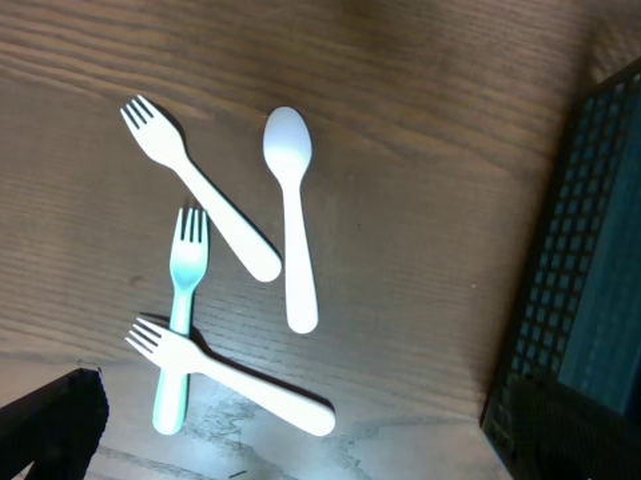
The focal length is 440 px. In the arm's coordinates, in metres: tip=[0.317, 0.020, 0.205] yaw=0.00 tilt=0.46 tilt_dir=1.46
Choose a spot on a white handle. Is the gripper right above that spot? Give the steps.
White handle: pixel (258, 255)
Where the gripper would land: (283, 289)
Gap right in the picture ~ -0.017 m
Gap up in the picture ~ 0.025 m
Picture right, in the arm's axes = (cos(yaw), sin(yaw)) = (cos(0.00), sin(0.00)) = (1.000, 0.000)
Picture up, in the arm's axes = (-sin(yaw), cos(yaw)) = (0.000, 1.000)
Move = gap right * picture right + gap up * picture up = -0.017 * (1.000, 0.000) + 0.025 * (0.000, 1.000) = (-0.017, 0.025) m
Goal = tip + move = (0.317, 0.020) + (-0.017, 0.025) = (0.300, 0.045) m
Length of the move = sqrt((-0.017)**2 + 0.025**2) = 0.030 m
Lined up (within 0.02 m)? 0.030 >= 0.02, so no
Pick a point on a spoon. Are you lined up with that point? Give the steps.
Spoon: pixel (287, 146)
Where the gripper would land: (283, 289)
Gap right in the picture ~ 0.002 m
Gap up in the picture ~ 0.101 m
Picture right, in the arm's axes = (cos(yaw), sin(yaw)) = (cos(0.00), sin(0.00)) = (1.000, 0.000)
Picture up, in the arm's axes = (-sin(yaw), cos(yaw)) = (0.000, 1.000)
Move = gap right * picture right + gap up * picture up = 0.002 * (1.000, 0.000) + 0.101 * (0.000, 1.000) = (0.002, 0.101) m
Goal = tip + move = (0.317, 0.020) + (0.002, 0.101) = (0.319, 0.121) m
Length of the move = sqrt(0.002**2 + 0.101**2) = 0.101 m
Lined up (within 0.02 m)? 0.101 >= 0.02, so no
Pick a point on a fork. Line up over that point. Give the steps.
Fork: pixel (156, 135)
Where the gripper would land: (283, 289)
Gap right in the picture ~ -0.088 m
Gap up in the picture ~ 0.107 m
Picture right, in the arm's axes = (cos(yaw), sin(yaw)) = (cos(0.00), sin(0.00)) = (1.000, 0.000)
Picture up, in the arm's axes = (-sin(yaw), cos(yaw)) = (0.000, 1.000)
Move = gap right * picture right + gap up * picture up = -0.088 * (1.000, 0.000) + 0.107 * (0.000, 1.000) = (-0.088, 0.107) m
Goal = tip + move = (0.317, 0.020) + (-0.088, 0.107) = (0.229, 0.127) m
Length of the move = sqrt((-0.088)**2 + 0.107**2) = 0.139 m
Lined up before moving (within 0.02 m)? 0.139 >= 0.02, so no
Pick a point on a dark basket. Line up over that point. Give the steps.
Dark basket: pixel (616, 327)
Where the gripper would land: (283, 289)
Gap right in the picture ~ 0.247 m
Gap up in the picture ~ -0.027 m
Picture right, in the arm's axes = (cos(yaw), sin(yaw)) = (cos(0.00), sin(0.00)) = (1.000, 0.000)
Picture up, in the arm's axes = (-sin(yaw), cos(yaw)) = (0.000, 1.000)
Move = gap right * picture right + gap up * picture up = 0.247 * (1.000, 0.000) + (-0.027) * (0.000, 1.000) = (0.247, -0.027) m
Goal = tip + move = (0.317, 0.020) + (0.247, -0.027) = (0.564, -0.007) m
Length of the move = sqrt(0.247**2 + (-0.027)**2) = 0.248 m
Lined up before moving (within 0.02 m)? 0.248 >= 0.02, so no
